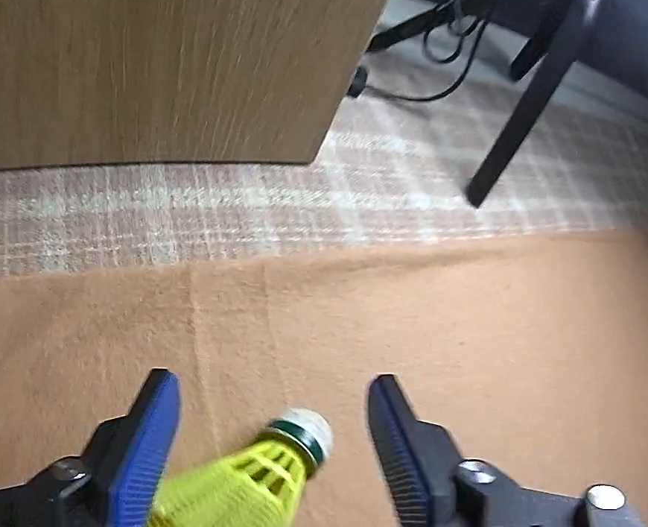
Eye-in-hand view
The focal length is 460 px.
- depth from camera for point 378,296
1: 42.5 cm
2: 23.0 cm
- 2
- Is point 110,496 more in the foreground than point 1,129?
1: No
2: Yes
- 2
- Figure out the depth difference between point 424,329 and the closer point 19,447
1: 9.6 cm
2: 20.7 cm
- 1
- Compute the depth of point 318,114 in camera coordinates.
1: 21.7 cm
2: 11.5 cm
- 1
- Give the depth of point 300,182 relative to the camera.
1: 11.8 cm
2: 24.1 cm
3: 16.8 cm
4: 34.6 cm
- 2
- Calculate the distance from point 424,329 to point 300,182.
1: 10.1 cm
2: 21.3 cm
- 1
